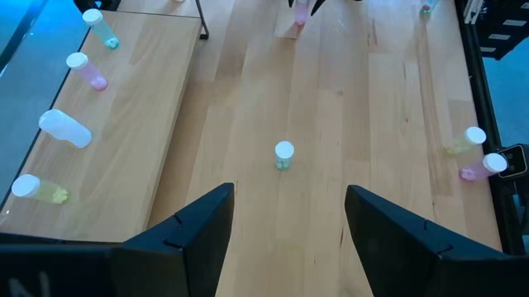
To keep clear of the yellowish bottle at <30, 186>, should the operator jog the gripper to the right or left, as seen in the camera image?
right

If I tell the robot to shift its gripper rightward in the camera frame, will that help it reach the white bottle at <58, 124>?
no

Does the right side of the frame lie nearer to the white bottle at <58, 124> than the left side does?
no

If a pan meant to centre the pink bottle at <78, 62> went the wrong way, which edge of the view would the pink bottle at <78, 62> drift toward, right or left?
left

